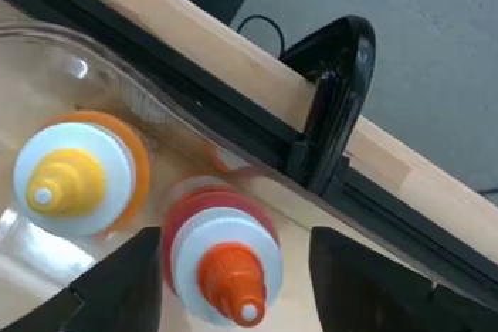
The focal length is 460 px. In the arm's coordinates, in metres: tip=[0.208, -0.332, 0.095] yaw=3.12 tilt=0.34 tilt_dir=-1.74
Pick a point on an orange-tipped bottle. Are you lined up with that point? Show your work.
Orange-tipped bottle: pixel (223, 261)
Where the gripper would land: (245, 252)
Offset right in the picture ≈ -0.006 m
Offset up in the picture ≈ -0.001 m
Picture right, in the arm's axes = (cos(yaw), sin(yaw)) = (cos(3.12), sin(3.12)) = (-1.000, 0.022)
Picture up, in the arm's axes = (-sin(yaw), cos(yaw)) = (-0.022, -1.000)
Move = offset right × picture right + offset up × picture up = -0.006 × (-1.000, 0.022) + (-0.001) × (-0.022, -1.000) = (0.006, 0.001) m
Goal = tip + move = (0.208, -0.332) + (0.006, 0.001) = (0.214, -0.331) m
Length of the move = √(0.006² + 0.001²) = 0.006 m
Lined up (within 0.02 m)? 0.006 < 0.02, so yes
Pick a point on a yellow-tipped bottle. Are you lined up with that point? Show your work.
Yellow-tipped bottle: pixel (74, 182)
Where the gripper would land: (245, 252)
Offset right in the picture ≈ -0.038 m
Offset up in the picture ≈ 0.016 m
Picture right, in the arm's axes = (cos(yaw), sin(yaw)) = (cos(3.12), sin(3.12)) = (-1.000, 0.022)
Picture up, in the arm's axes = (-sin(yaw), cos(yaw)) = (-0.022, -1.000)
Move = offset right × picture right + offset up × picture up = -0.038 × (-1.000, 0.022) + 0.016 × (-0.022, -1.000) = (0.038, -0.017) m
Goal = tip + move = (0.208, -0.332) + (0.038, -0.017) = (0.246, -0.349) m
Length of the move = √(0.038² + (-0.017)²) = 0.042 m
Lined up (within 0.02 m)? 0.042 ≥ 0.02, so no
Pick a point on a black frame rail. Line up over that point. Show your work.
Black frame rail: pixel (178, 77)
Where the gripper would land: (245, 252)
Offset right in the picture ≈ -0.016 m
Offset up in the picture ≈ 0.056 m
Picture right, in the arm's axes = (cos(yaw), sin(yaw)) = (cos(3.12), sin(3.12)) = (-1.000, 0.022)
Picture up, in the arm's axes = (-sin(yaw), cos(yaw)) = (-0.022, -1.000)
Move = offset right × picture right + offset up × picture up = -0.016 × (-1.000, 0.022) + 0.056 × (-0.022, -1.000) = (0.015, -0.056) m
Goal = tip + move = (0.208, -0.332) + (0.015, -0.056) = (0.223, -0.388) m
Length of the move = √(0.015² + (-0.056)²) = 0.058 m
Lined up already (within 0.02 m)? 0.058 ≥ 0.02, so no
